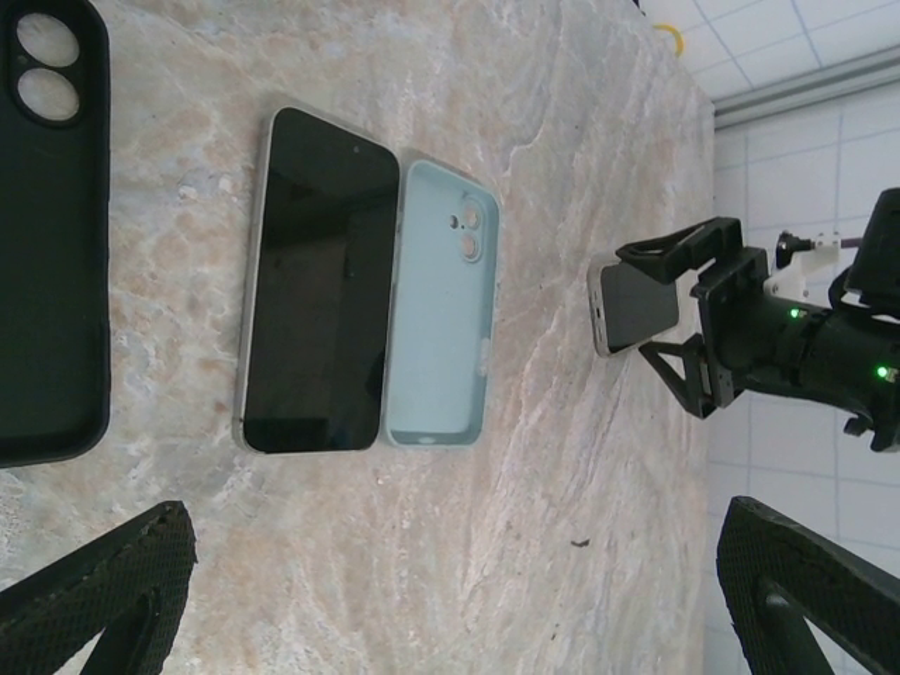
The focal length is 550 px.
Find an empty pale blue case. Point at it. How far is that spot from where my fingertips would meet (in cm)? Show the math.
Where the fingertips would meet: at (456, 530), depth ≈ 9.6 cm
Empty pale blue case: at (440, 321), depth ≈ 30.9 cm
Forward = object depth − fingertip depth = 30.9 − 9.6 = 21.3 cm
Right of the fingertips ≈ -0.6 cm
Down from the fingertips ≈ -4.3 cm
Straight-line distance = √(forward² + right² + down²) = √(21.3² + (-0.6)² + (-4.3)²) = 21.7 cm
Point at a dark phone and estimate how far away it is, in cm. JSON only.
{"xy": [317, 283], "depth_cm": 24.1}
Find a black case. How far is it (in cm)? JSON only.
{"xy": [49, 225], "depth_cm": 17.5}
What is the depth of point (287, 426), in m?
0.23
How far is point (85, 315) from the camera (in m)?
0.18
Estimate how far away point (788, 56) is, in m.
0.61
